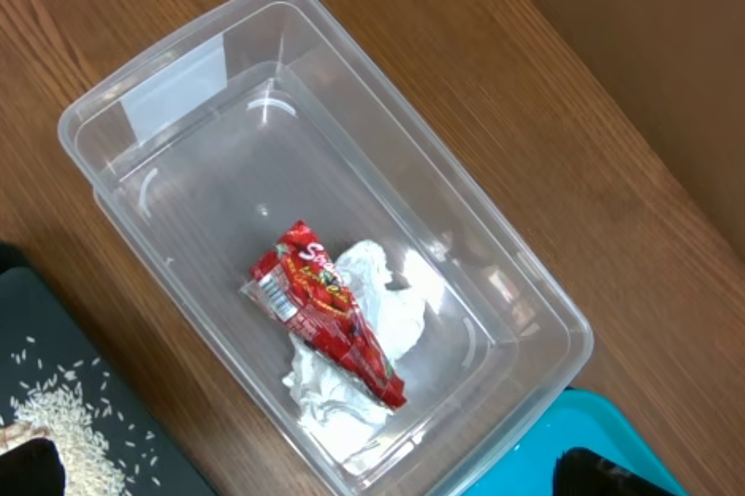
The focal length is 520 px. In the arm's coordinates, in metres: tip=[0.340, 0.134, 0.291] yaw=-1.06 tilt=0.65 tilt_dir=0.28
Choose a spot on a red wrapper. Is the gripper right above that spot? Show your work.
Red wrapper: at (300, 290)
Going straight down, the gripper lands at: (240, 400)
Offset right in the image ≈ 0.034 m
Offset up in the image ≈ 0.073 m
Image right, in the arm's axes = (cos(yaw), sin(yaw)) = (cos(-1.06), sin(-1.06)) = (0.489, -0.872)
Image up, in the arm's axes = (-sin(yaw), cos(yaw)) = (0.872, 0.489)
Move = offset right × image right + offset up × image up = 0.034 × (0.489, -0.872) + 0.073 × (0.872, 0.489) = (0.080, 0.006) m
Goal = tip + move = (0.340, 0.134) + (0.080, 0.006) = (0.420, 0.140) m
Length of the move = √(0.080² + 0.006²) = 0.080 m
Lined up (within 0.02 m)? 0.080 ≥ 0.02, so no
